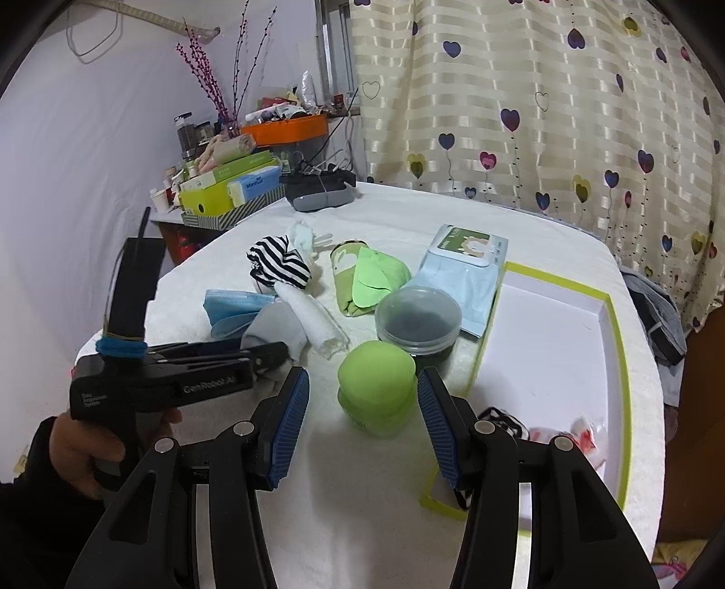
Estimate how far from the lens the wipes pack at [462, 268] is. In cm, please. 24.9 cm
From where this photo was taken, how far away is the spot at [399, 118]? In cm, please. 61.5 cm
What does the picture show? A black gripper reaches toward a light green rounded object on a white table with cloths, a tub and a tray, while a hand holds another gripper at the left.
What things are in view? Gripper, hand, tray, cloths, plastic tub, blue pouch, boxes, curtain.
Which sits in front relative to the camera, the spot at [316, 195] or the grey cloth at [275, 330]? the grey cloth
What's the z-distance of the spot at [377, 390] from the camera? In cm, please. 16.8 cm
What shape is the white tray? The white tray is rectangular.
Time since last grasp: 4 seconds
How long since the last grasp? It has been 4 seconds since the last grasp.
